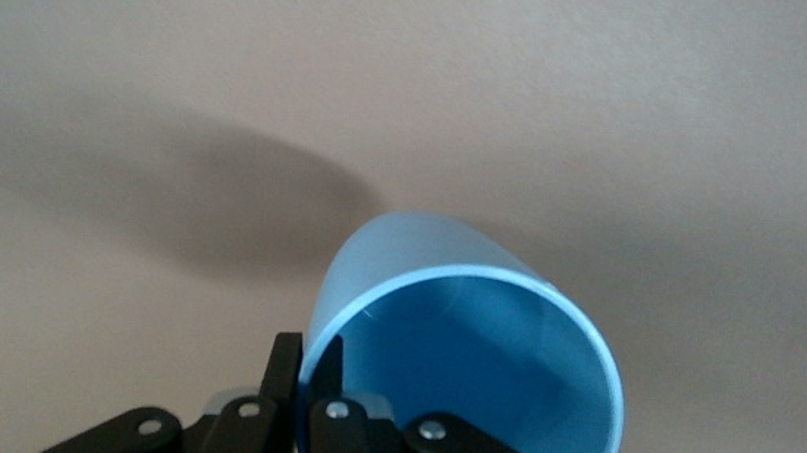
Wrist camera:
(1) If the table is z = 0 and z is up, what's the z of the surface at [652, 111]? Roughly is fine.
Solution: Its height is 0.00 m.
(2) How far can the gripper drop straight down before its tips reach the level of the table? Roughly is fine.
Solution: The tips are 0.13 m up.
